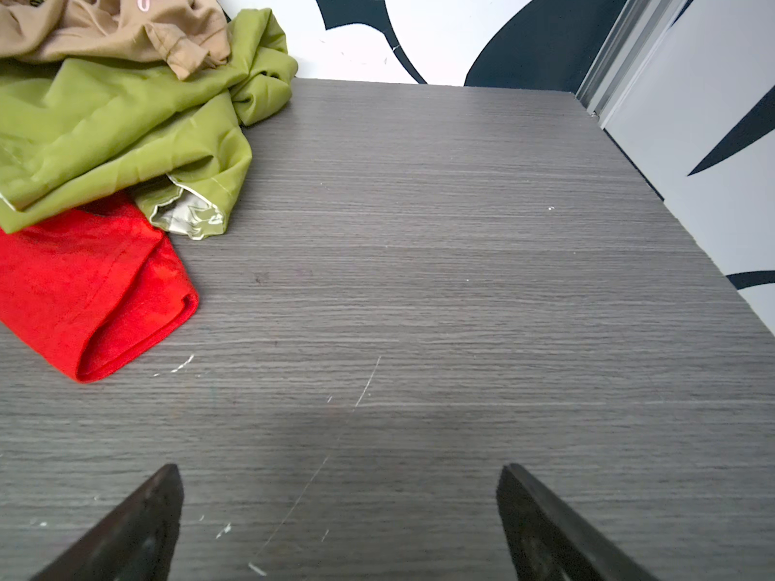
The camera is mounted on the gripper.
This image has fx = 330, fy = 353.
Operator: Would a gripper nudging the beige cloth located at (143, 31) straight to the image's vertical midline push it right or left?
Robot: Right
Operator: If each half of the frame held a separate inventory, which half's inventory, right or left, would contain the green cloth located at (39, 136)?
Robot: Left
